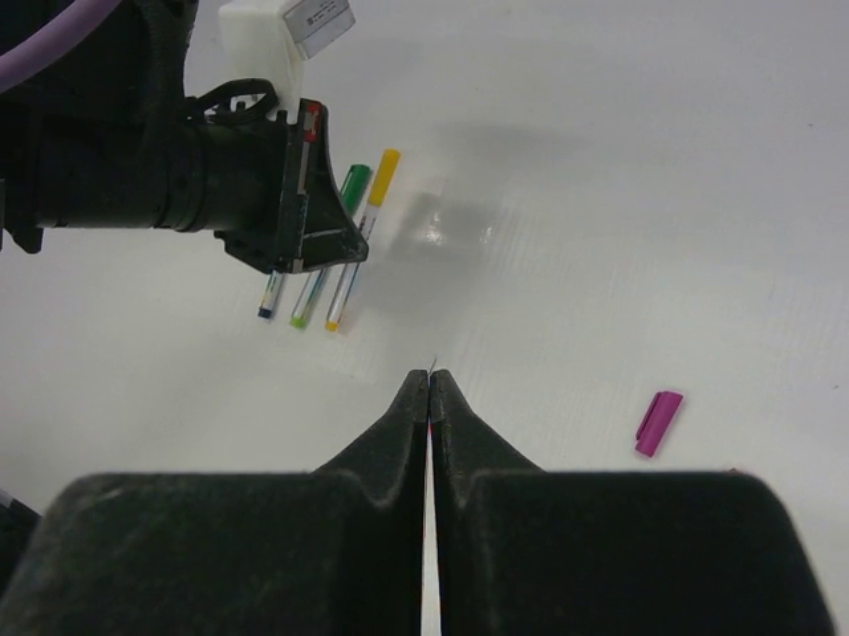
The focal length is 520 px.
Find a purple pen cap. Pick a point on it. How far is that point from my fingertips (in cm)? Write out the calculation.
Where the fingertips would meet: at (429, 380), depth: about 15.0 cm
Purple pen cap: at (667, 400), depth: about 30.9 cm
Ahead = object depth - fingertip depth = 30.9 - 15.0 = 15.9 cm
Right of the fingertips: about 14.1 cm
Down from the fingertips: about 2.9 cm
Straight-line distance = sqrt(ahead^2 + right^2 + down^2) = sqrt(15.9^2 + 14.1^2 + 2.9^2) = 21.4 cm
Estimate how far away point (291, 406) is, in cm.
40.5
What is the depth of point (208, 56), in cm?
52.0
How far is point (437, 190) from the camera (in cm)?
40.1
